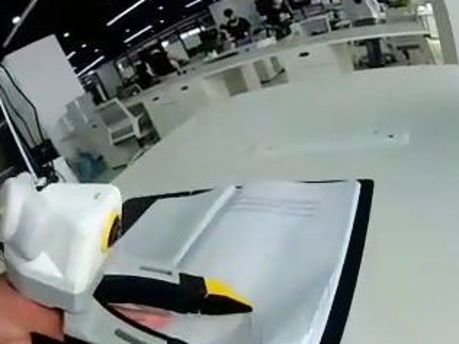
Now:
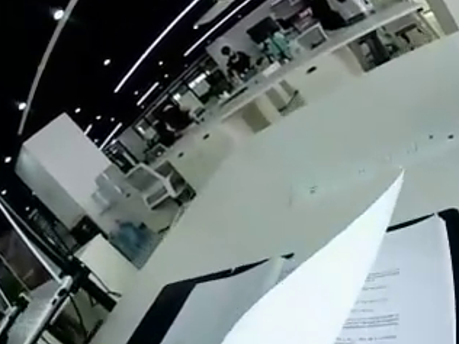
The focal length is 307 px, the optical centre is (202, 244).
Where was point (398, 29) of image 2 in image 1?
[401, 44]
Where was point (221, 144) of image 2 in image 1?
[196, 98]
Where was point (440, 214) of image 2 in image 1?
[359, 180]
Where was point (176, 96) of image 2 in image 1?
[165, 43]
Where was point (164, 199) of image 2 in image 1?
[128, 137]
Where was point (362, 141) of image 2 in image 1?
[321, 123]
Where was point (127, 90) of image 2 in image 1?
[119, 26]
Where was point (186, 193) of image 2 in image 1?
[150, 137]
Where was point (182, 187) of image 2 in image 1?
[147, 130]
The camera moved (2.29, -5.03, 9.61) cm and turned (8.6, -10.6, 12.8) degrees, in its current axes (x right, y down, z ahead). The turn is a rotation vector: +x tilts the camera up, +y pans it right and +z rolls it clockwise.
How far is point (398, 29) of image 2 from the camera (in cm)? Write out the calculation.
In image 1: (401, 44)
Lens distortion: too large to triangulate
Estimated depth ≈ 240.6 cm
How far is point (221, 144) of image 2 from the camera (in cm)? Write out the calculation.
In image 1: (196, 98)
Lens distortion: too large to triangulate
Estimated depth ≈ 258.5 cm
